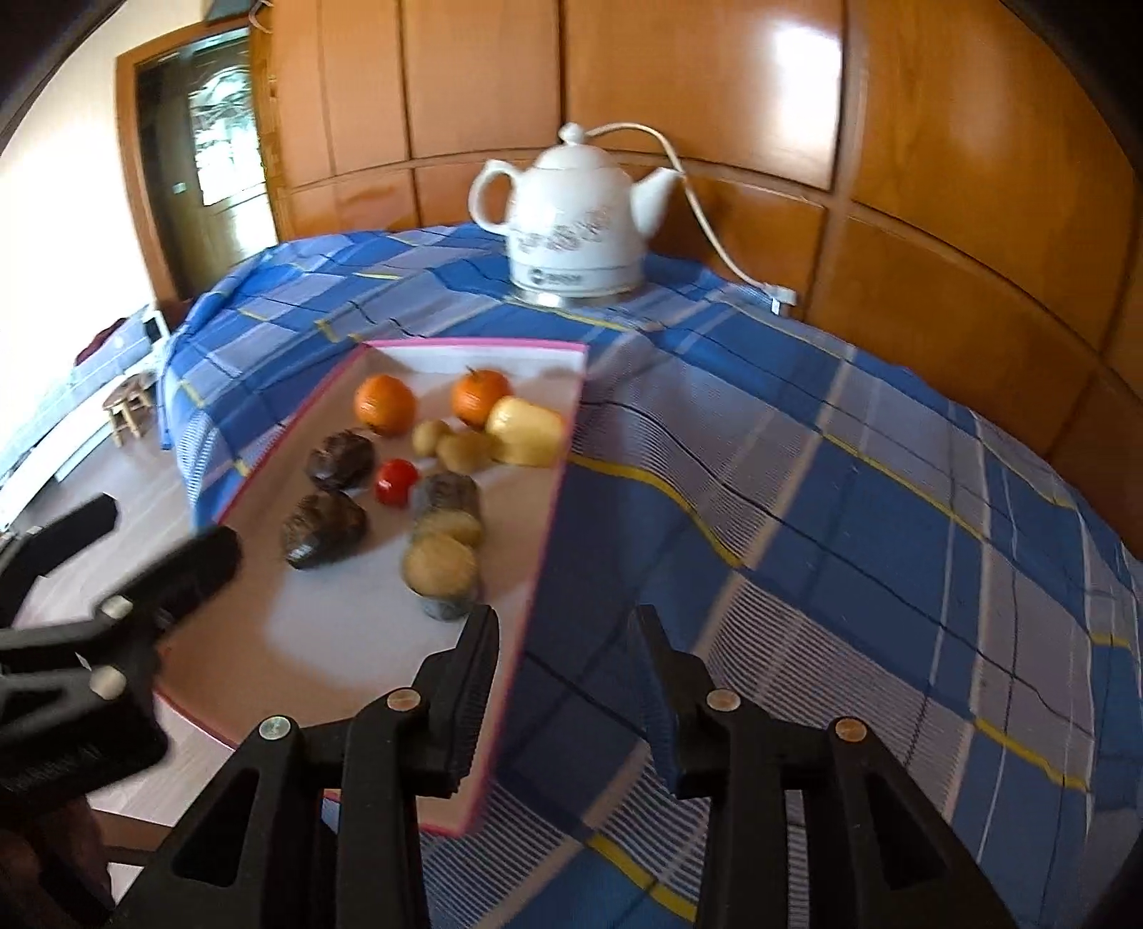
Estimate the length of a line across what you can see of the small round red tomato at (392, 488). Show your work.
Actual size: about 2.7 cm
Endpoints: (385, 504), (405, 459)
Size in pixels = sqrt((405 - 385)^2 + (504 - 459)^2) = 49 px
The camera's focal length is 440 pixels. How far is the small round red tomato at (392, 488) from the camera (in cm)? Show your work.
Distance from the camera = focal length * actual size / size in pixels = 440 * 2.7 / 49 = 24.2 cm
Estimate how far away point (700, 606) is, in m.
0.192
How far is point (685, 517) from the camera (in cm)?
21.4
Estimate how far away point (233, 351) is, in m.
0.430
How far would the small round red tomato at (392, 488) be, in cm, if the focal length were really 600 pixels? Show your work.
Distance from the camera = focal length * actual size / size in pixels = 600 * 2.7 / 49 = 33.1 cm
